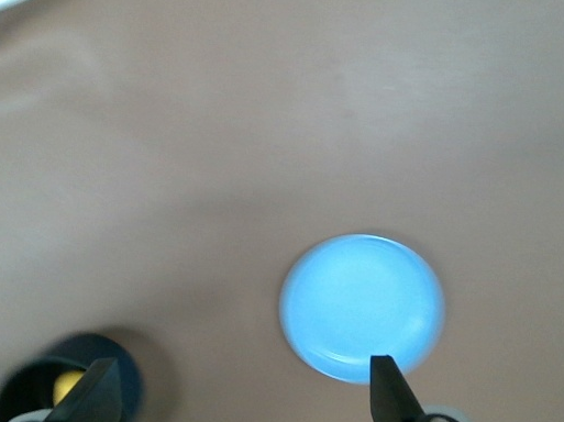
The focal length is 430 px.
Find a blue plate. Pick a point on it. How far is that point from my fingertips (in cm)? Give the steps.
Where the fingertips would meet: at (245, 363), depth ≈ 16.4 cm
Blue plate: at (362, 297), depth ≈ 56.5 cm
Forward = object depth - fingertip depth = 56.5 - 16.4 = 40.1 cm
Right of the fingertips ≈ 12.9 cm
Down from the fingertips ≈ 5.8 cm
Straight-line distance = √(forward² + right² + down²) = √(40.1² + 12.9² + 5.8²) = 42.5 cm
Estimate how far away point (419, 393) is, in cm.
58.2
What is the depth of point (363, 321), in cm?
56.9
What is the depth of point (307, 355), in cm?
56.9
